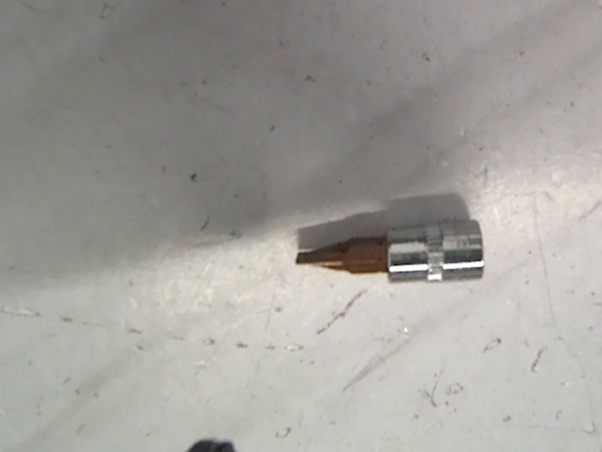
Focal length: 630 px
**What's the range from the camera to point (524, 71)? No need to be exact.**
The depth of point (524, 71) is 0.12 m.

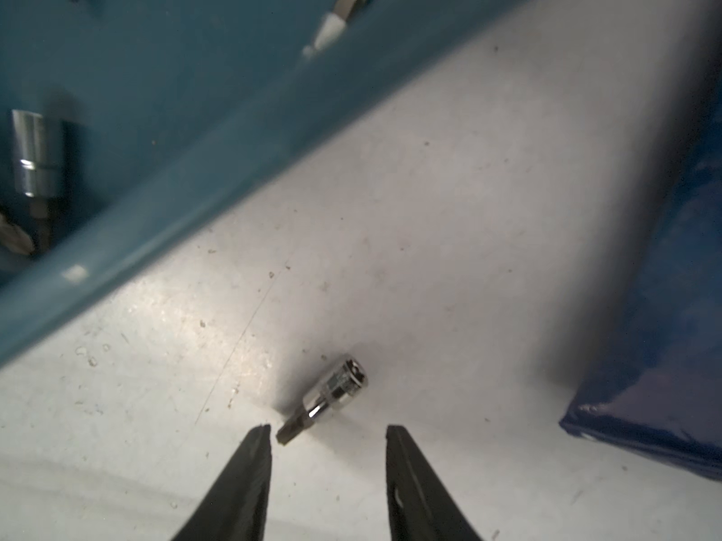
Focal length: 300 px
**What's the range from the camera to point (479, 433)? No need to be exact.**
The depth of point (479, 433) is 0.11 m.

